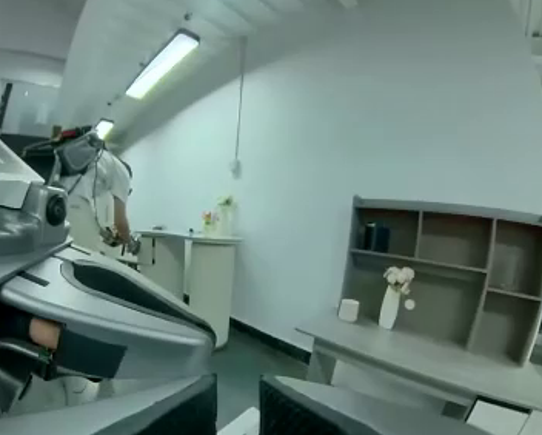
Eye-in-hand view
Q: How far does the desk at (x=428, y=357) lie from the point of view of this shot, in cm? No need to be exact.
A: Depth: 69 centimetres.
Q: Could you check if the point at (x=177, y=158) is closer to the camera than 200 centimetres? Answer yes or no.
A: no
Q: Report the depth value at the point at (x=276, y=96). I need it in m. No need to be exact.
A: 1.66 metres, roughly.
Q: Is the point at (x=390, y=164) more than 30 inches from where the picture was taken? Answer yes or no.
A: yes
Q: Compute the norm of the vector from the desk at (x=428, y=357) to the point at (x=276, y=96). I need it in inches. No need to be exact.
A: roughly 69 inches
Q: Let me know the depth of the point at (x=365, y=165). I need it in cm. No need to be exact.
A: Looks like 124 centimetres.
